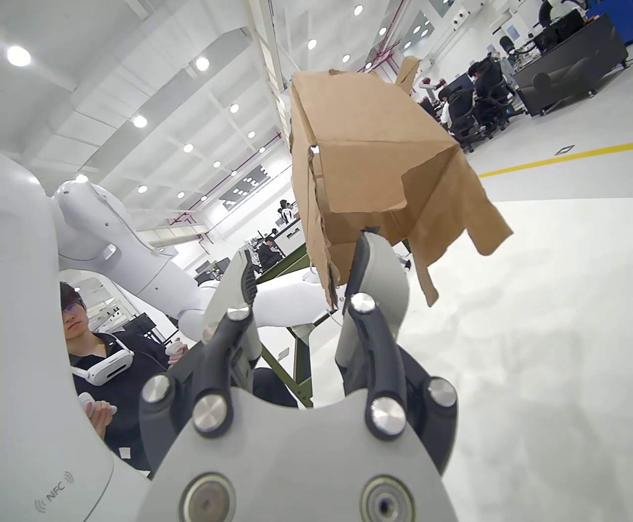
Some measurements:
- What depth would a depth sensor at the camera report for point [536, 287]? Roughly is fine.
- ~0.3 m
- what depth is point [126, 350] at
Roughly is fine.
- ~0.9 m
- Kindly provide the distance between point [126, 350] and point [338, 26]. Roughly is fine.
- ~6.3 m
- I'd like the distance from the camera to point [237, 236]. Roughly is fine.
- ~6.2 m
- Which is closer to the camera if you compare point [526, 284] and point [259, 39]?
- point [526, 284]
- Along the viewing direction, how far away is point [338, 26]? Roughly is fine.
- ~4.5 m
